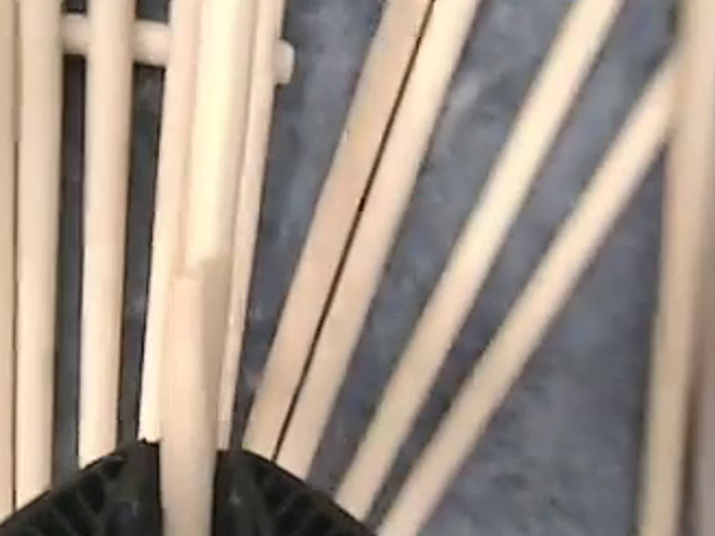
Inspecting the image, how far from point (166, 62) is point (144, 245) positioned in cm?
2.8

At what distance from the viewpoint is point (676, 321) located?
0.507ft

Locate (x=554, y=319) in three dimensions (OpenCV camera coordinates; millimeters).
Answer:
(31, 8, 157)

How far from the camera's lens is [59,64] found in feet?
0.42

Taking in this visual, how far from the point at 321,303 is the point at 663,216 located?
5.2 cm

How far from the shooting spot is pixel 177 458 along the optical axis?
0.12 meters

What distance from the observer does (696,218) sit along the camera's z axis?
14.8 centimetres

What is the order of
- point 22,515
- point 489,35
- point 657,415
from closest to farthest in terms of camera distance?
point 22,515 → point 489,35 → point 657,415

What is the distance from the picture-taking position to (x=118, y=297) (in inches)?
5.58

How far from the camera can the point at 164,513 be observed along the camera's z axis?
0.12 metres

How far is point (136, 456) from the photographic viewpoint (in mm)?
123

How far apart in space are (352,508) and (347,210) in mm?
51

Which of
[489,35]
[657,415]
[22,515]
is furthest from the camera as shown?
[657,415]

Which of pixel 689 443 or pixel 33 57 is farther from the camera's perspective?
pixel 689 443

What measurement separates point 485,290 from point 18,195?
71 millimetres

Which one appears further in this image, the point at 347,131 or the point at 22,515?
the point at 347,131

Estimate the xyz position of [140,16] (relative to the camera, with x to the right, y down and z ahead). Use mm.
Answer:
(-29, -34, 133)

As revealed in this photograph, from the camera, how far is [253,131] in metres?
0.14

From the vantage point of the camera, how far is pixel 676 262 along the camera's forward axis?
0.495ft

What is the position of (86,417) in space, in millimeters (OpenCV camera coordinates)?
(-42, 23, 148)

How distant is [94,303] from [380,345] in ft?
0.15

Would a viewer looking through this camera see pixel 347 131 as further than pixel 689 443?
No
